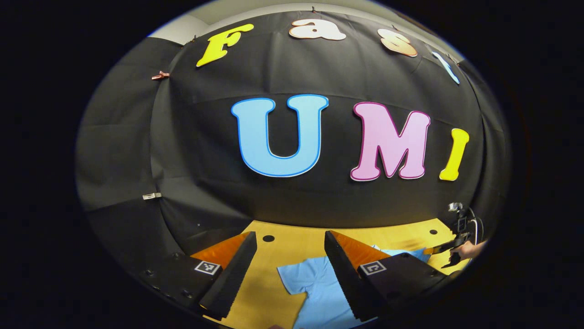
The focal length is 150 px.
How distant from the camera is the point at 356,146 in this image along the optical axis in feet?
1.514

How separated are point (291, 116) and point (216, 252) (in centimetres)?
46.1

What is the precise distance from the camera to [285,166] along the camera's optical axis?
514mm

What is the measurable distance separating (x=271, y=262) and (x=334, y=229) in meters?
0.352

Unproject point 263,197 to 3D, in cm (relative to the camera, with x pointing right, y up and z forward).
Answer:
(-13.3, -14.0, 60.1)

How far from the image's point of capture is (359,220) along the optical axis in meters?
0.588

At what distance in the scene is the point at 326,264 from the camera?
410mm

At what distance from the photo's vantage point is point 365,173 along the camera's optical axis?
1.601 feet

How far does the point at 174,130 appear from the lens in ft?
1.701

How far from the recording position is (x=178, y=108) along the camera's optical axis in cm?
49.5

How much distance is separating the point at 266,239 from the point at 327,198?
34.1 cm

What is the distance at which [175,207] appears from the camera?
0.502m

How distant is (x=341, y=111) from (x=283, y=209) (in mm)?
500

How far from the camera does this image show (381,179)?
488 millimetres

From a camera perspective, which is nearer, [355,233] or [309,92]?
[309,92]

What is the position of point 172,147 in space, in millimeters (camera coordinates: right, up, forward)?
(-588, 109, 520)

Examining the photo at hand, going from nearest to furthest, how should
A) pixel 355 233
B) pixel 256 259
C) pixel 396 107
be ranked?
pixel 396 107, pixel 256 259, pixel 355 233

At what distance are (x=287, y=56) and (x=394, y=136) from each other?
1.655 ft

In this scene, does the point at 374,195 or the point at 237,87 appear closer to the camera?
the point at 237,87

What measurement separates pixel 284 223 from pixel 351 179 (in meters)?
0.409

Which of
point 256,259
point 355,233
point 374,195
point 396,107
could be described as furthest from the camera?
point 355,233

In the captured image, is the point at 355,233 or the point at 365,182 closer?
the point at 365,182

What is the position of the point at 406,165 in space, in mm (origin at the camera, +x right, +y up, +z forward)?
(428, 9, 447)
